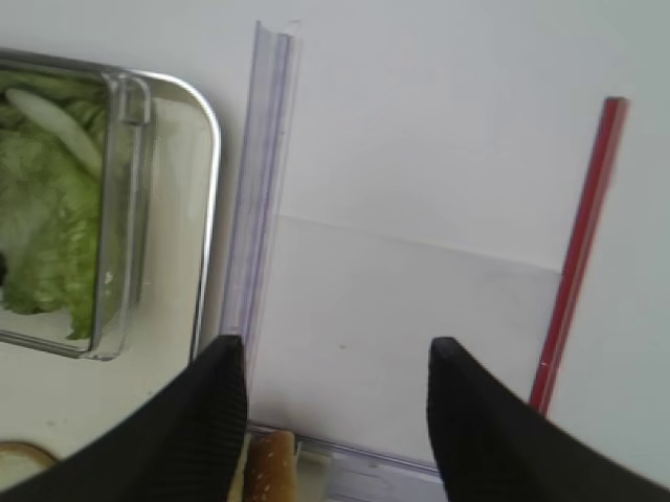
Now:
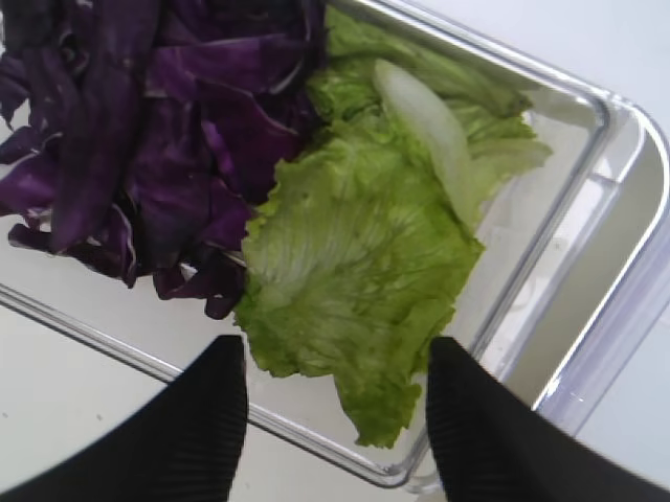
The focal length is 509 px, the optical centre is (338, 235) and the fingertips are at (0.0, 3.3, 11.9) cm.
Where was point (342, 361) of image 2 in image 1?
[58, 291]
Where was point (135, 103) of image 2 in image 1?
out of view
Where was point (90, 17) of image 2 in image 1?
out of view
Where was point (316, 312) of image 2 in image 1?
[37, 262]
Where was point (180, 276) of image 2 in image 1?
out of view
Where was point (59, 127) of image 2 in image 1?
out of view
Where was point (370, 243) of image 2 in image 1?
[52, 205]
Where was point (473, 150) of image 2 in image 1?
[92, 129]
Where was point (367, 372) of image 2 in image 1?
[71, 293]
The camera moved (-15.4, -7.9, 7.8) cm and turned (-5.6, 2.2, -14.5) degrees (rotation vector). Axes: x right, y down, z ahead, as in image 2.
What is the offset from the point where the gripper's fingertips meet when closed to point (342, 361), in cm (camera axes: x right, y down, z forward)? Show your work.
Match in image 1: (58, 291)
Lens distortion: small
With the camera's turn undone = (58, 291) rotated by (5.6, -2.2, 14.5) degrees = (33, 166)
Parallax in x = 33 - 342 = -309 px
Pixels from centre = 33 - 338 = -305 px
Depth = (focal length * move right - pixels from centre * move ahead) / parallax = (509 * (-15.4) - (-305) * 7.8) / (-309) = (-7838.6 - (-2379)) / (-309) = -5459.6 / (-309) = 17.7 cm
Right of the camera = (x - centre x) * depth / focal length = (342 - 338) * 17.7 / 509 = 0.1 cm
Down from the camera = (y - centre y) * depth / focal length = (361 - 235) * 17.7 / 509 = 4.4 cm
Offset = (right, down, depth) - fingertips = (0.1, 4.4, 17.7) - (0.0, 3.3, 11.9) = (0.1, 1.1, 5.8) cm
Between the fingers? no
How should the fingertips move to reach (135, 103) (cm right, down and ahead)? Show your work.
Match in image 1: out of view, so can't triangulate
Depth by eye ~ 16.8 cm
Right of the camera = (x - centre x) * depth / focal length = (135 - 338) * 16.8 / 509 = -6.7 cm
Down from the camera = (y - centre y) * depth / focal length = (103 - 235) * 16.8 / 509 = -4.4 cm
Offset = (right, down, depth) - fingertips = (-6.7, -4.4, 16.8) - (0.0, 3.3, 11.9) = (-6.7, -7.7, 4.9) cm
Between the fingers? no
